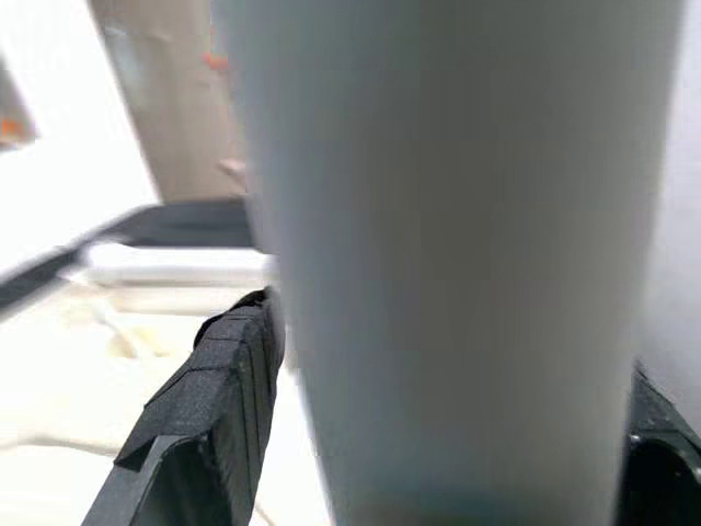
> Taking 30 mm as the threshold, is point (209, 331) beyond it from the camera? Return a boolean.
True
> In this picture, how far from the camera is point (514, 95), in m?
~0.038 m
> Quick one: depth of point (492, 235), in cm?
~4.3 cm
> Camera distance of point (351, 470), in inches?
~2.3 in
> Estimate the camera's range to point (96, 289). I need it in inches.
~17.6 in
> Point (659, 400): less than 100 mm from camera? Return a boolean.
True
